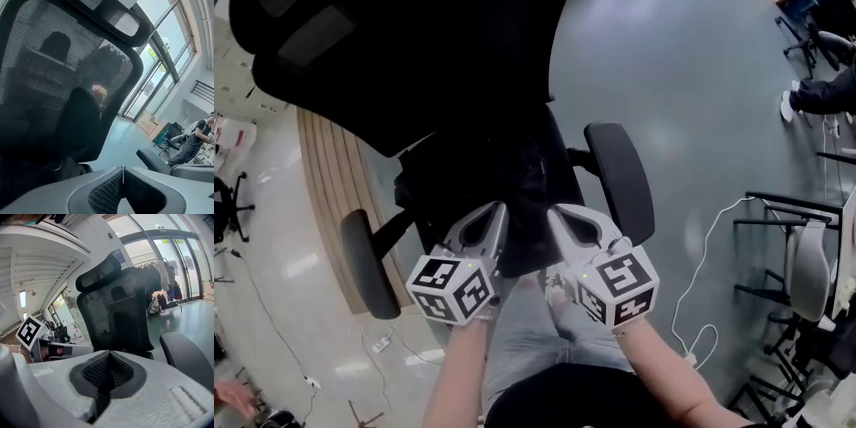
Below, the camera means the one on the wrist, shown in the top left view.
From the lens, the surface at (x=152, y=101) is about 357 centimeters away.
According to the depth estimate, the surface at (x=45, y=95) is 26 centimeters from the camera.
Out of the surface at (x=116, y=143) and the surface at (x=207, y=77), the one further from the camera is the surface at (x=207, y=77).
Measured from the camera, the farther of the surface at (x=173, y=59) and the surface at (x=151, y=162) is the surface at (x=173, y=59).
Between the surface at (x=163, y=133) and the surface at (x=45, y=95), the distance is 329 centimeters.
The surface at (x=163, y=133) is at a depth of 270 centimeters.
